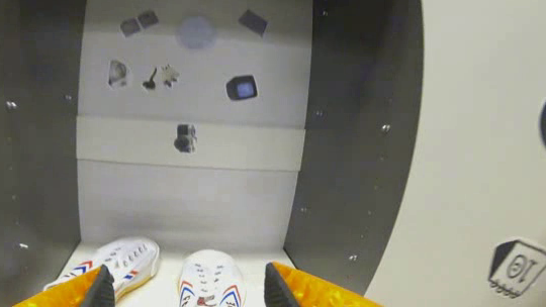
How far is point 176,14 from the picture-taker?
0.42m

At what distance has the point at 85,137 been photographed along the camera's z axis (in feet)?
1.32

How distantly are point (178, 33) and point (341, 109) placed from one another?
0.25 metres

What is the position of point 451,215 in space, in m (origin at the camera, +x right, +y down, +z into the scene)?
(0.129, 0.050, 0.207)

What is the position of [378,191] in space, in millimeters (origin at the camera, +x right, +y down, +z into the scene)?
(100, 41, 299)

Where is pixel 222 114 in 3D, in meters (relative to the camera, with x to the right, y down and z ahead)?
(-0.069, -0.063, 0.458)

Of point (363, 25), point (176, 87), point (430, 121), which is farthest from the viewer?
point (176, 87)

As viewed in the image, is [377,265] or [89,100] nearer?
[377,265]

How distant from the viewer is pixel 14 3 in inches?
7.27

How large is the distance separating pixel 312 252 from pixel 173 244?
210 mm

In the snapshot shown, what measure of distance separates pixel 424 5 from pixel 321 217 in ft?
0.98

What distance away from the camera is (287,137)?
0.49m

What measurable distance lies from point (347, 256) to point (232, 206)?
209 millimetres

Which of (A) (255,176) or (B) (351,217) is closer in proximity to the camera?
(B) (351,217)

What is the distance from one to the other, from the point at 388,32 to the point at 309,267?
0.33 m

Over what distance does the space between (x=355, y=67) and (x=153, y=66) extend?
0.27m

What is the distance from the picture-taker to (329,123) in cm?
41.5

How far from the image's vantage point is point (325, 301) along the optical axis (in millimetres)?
121

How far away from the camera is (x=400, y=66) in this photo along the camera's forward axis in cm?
26.8

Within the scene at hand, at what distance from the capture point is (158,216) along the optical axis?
0.46 metres

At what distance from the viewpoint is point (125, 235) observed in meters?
0.45

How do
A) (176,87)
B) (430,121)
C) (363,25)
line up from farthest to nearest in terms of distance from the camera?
(176,87), (363,25), (430,121)
